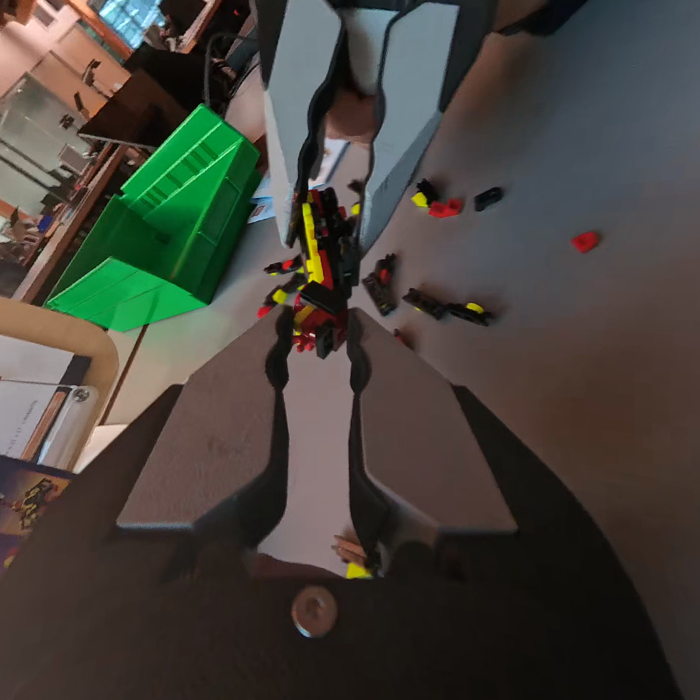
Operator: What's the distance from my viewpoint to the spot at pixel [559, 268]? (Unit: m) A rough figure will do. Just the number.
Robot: 0.17
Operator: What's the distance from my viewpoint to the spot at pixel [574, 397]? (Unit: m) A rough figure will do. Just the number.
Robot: 0.15
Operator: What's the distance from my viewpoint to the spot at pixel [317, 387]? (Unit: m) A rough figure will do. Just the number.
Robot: 0.23
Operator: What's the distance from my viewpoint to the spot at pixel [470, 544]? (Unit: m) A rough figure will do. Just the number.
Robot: 0.06
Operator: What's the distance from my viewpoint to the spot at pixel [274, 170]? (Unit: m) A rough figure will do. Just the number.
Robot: 0.16
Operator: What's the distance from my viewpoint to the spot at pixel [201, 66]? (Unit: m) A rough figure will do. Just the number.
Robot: 0.83
